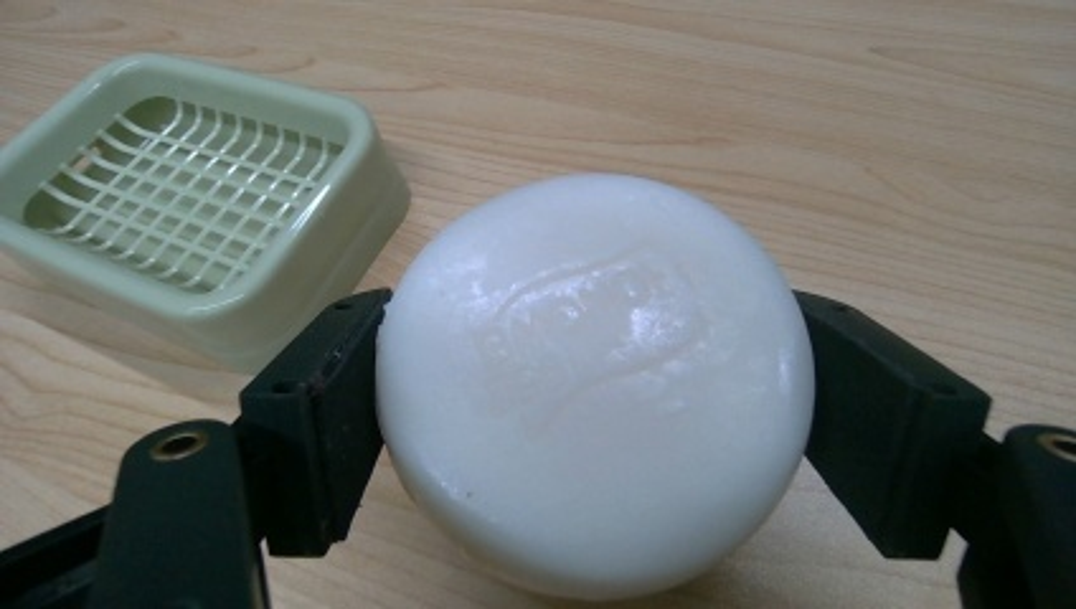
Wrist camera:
Q1. How wide is the round white soap bar @ [595, 371], for grasping purposes, in m? Digits only.
A1. 0.063

Q2. From where the camera stands, is the pale green plastic dish @ [206, 196] or the round white soap bar @ [595, 371] closer?
A2. round white soap bar

Q3. Let me check the distance from the round white soap bar @ [595, 371] to the pale green plastic dish @ [206, 196]. [m] Digits only.
A3. 0.163

